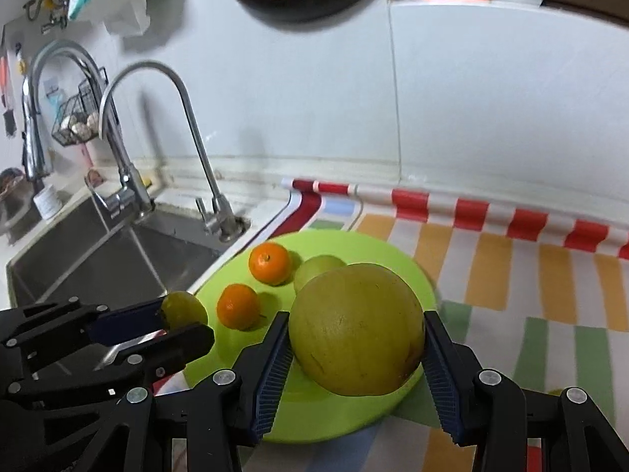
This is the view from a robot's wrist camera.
the cloth near (578,316) / the lime green plate near (352,417) distance	213 millimeters.
the large yellow-green fruit breadth	48 millimeters.
